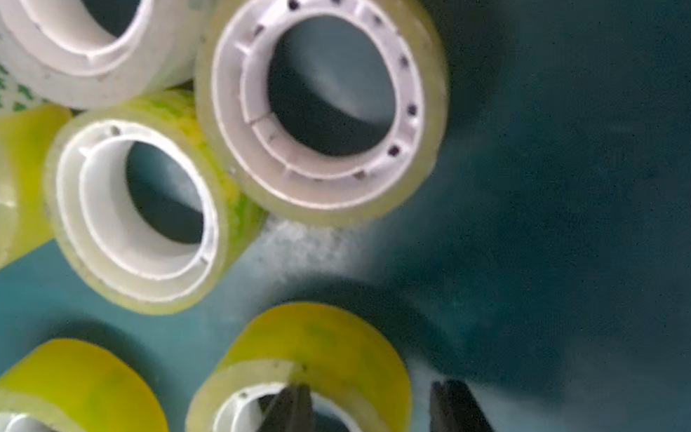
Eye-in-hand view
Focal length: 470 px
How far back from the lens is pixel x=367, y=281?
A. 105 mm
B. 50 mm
A.

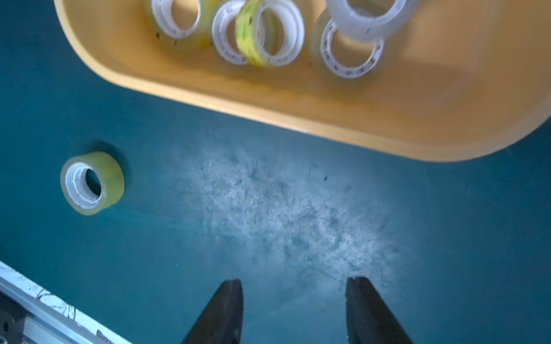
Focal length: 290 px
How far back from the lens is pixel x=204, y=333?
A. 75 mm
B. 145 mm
A.

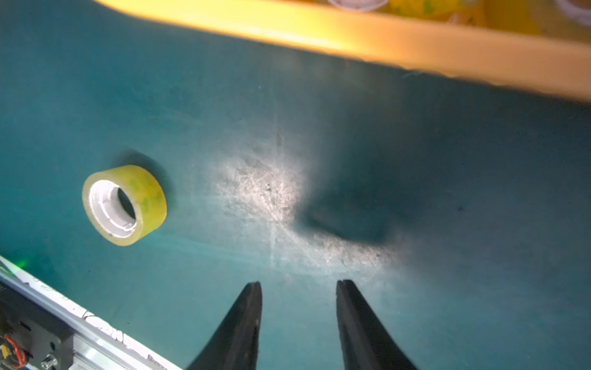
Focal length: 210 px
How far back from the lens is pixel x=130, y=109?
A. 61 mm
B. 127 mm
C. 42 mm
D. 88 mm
B.

